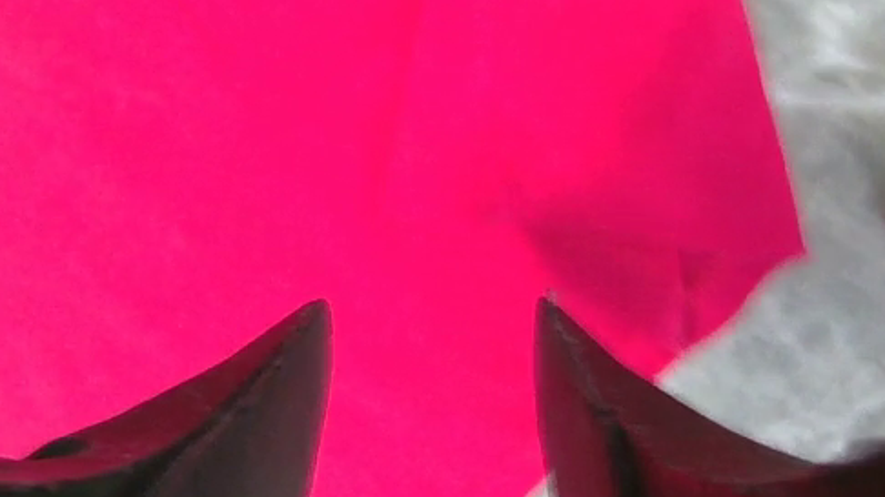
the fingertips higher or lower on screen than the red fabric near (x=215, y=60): Lower.
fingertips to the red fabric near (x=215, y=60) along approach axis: 3.2 inches.
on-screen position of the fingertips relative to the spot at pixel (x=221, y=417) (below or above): Above.
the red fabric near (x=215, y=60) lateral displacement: 2.4 inches to the left.
